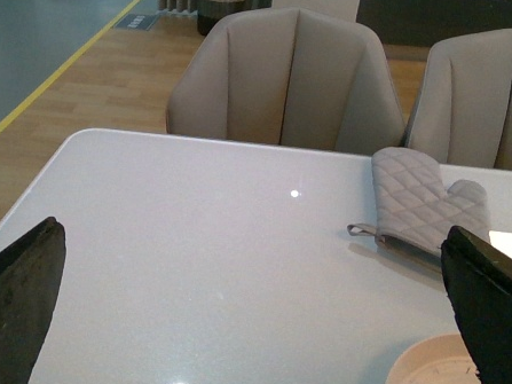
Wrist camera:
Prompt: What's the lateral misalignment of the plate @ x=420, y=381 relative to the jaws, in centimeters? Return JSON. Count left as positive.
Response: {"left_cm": -18.7}

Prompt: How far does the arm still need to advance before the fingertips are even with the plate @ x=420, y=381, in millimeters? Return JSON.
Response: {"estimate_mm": 173}

